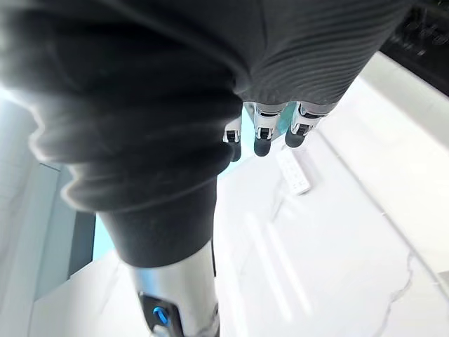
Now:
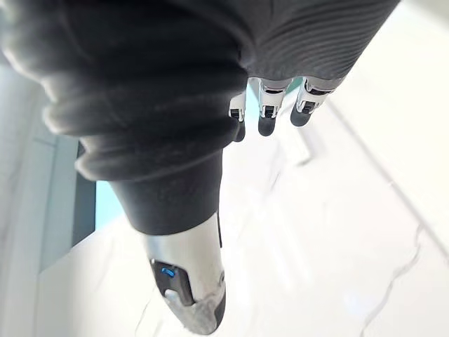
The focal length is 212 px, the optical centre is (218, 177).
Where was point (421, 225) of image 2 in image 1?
[412, 252]
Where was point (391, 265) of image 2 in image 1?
[387, 289]
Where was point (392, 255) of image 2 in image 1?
[388, 280]
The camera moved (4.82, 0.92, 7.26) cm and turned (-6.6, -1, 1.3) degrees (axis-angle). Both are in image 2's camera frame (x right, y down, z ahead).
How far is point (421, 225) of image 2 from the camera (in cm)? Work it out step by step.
Same point in image 1: (412, 252)
Lens distortion: small
Corrected for the turn = (412, 252) rotated by (6.6, 1, -1.3) degrees = (414, 222)
Disparity in x = 414 - 421 = -7 px, too small to triangulate
Estimated depth ≈ 50.7 cm
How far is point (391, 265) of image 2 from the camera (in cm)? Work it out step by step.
Same point in image 1: (387, 289)
Lens distortion: small
Corrected for the turn = (387, 289) rotated by (6.6, 1, -1.3) degrees = (386, 257)
Disparity in y = 257 - 265 = -8 px, too small to triangulate
Estimated depth ≈ 52.4 cm
